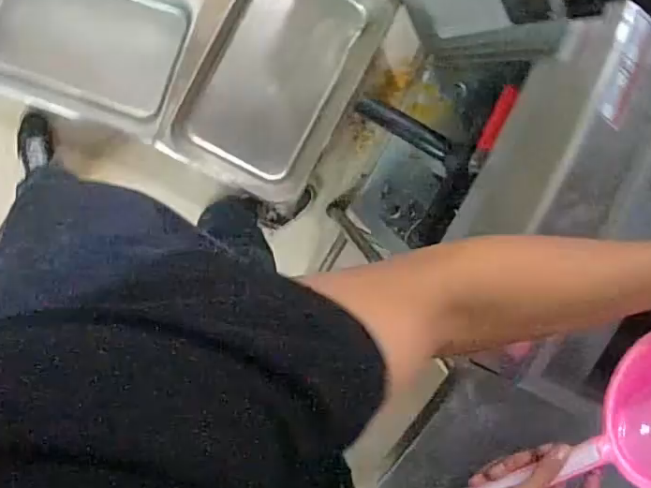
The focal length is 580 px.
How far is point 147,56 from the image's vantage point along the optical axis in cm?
117.8

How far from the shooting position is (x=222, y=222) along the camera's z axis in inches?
48.13

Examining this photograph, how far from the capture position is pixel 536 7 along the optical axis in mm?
688

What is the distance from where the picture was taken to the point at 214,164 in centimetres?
121.1
